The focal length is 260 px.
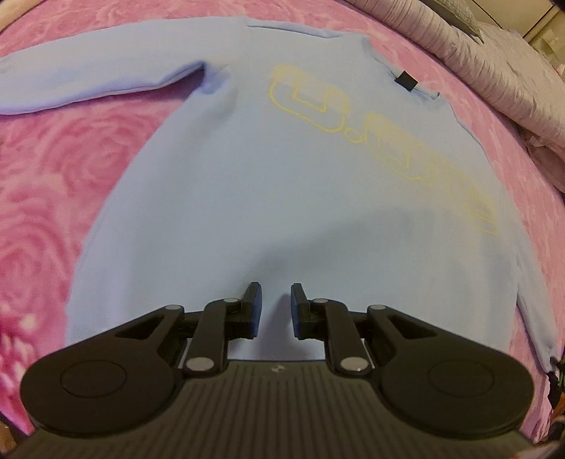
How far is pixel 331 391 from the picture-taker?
0.053 meters

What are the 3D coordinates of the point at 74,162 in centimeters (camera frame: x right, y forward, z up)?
(-17.3, 16.6, 5.4)

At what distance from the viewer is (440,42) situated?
16.38 inches

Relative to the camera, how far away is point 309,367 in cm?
6.3

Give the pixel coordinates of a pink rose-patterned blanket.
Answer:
(53, 184)

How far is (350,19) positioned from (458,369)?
586 millimetres

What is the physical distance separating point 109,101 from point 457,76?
2.382ft

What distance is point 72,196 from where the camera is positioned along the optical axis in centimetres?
15.7

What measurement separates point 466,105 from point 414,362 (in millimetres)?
607

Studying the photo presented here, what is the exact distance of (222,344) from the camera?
0.241 ft

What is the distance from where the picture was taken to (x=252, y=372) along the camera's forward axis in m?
0.061

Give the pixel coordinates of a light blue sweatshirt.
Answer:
[247,170]

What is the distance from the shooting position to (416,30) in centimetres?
42.1

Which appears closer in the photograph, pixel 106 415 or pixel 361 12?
pixel 106 415

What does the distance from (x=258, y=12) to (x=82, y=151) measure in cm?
35.2

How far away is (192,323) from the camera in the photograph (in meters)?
0.092

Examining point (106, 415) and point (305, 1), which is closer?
point (106, 415)

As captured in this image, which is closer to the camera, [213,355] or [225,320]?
[213,355]

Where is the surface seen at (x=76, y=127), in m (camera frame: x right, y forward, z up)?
(-0.188, 0.176, 0.091)
